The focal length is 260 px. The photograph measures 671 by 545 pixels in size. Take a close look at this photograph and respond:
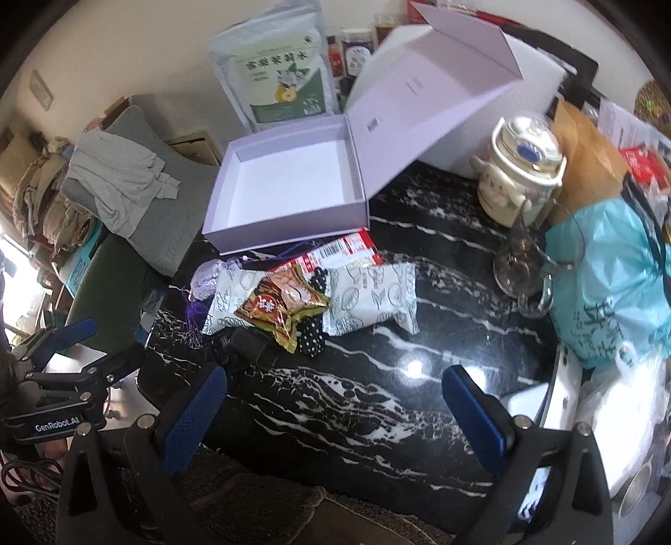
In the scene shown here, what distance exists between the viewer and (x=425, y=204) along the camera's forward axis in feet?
1.12

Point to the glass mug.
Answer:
(524, 268)

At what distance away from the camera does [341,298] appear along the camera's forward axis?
0.878ft

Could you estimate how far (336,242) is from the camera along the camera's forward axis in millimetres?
329

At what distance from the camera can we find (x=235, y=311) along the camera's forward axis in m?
0.27

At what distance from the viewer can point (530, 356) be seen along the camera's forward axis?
23.9 centimetres

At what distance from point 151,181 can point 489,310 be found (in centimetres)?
104.5

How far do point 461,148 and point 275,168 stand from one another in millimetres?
312

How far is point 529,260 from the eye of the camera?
0.662 feet

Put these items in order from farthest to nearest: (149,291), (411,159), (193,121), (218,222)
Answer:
(149,291) > (193,121) > (218,222) > (411,159)

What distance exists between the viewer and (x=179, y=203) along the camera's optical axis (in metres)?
0.80

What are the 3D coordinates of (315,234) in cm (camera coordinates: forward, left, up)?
(34.5, 2.6, 7.5)

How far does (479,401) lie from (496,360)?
0.22 metres

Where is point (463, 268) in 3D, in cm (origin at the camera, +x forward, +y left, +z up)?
(29.7, -16.3, 2.6)

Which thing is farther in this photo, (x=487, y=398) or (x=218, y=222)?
(x=218, y=222)

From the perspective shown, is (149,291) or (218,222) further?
(149,291)

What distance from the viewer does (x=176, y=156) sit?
0.78 meters

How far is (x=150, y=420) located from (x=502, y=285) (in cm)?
34.7
